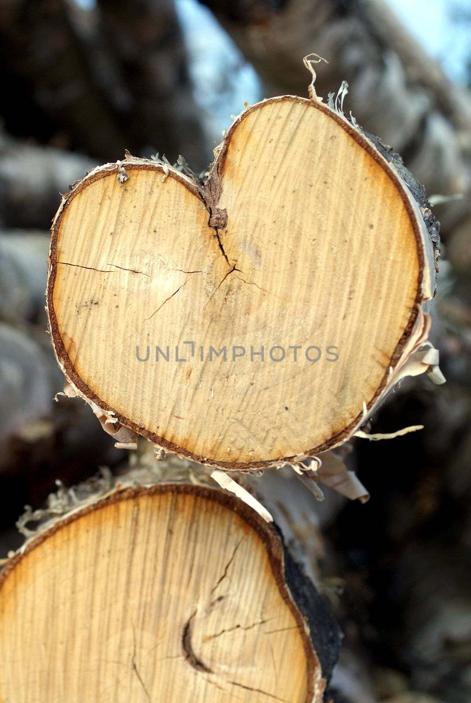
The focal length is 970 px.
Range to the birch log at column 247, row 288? Close to 48.6 cm.
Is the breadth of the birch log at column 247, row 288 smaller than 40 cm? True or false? true
